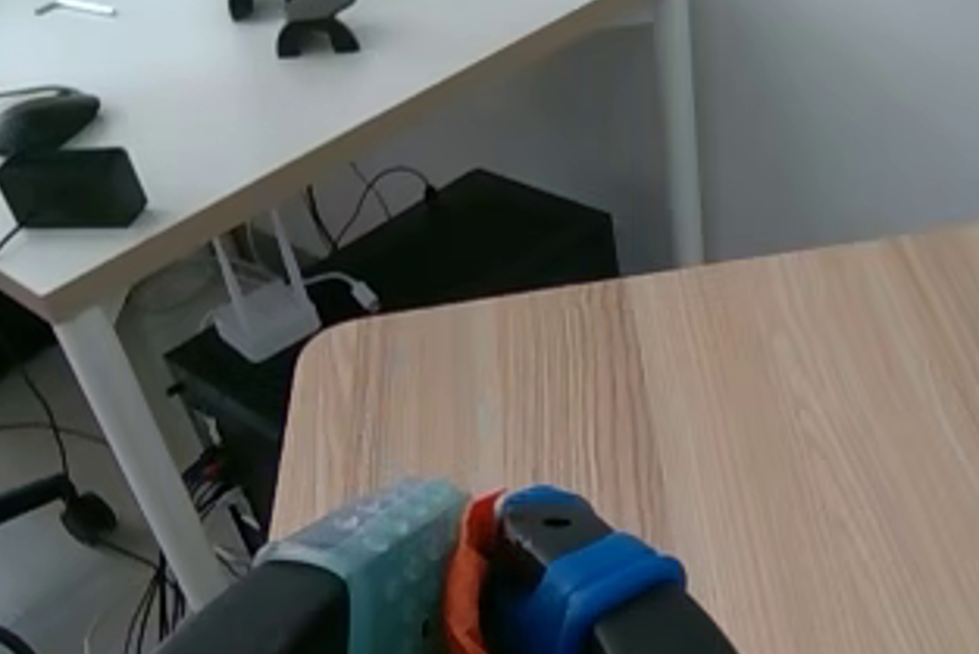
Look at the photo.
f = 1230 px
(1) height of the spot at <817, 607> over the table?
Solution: 0.0 centimeters.
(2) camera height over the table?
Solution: 42.1 centimeters.
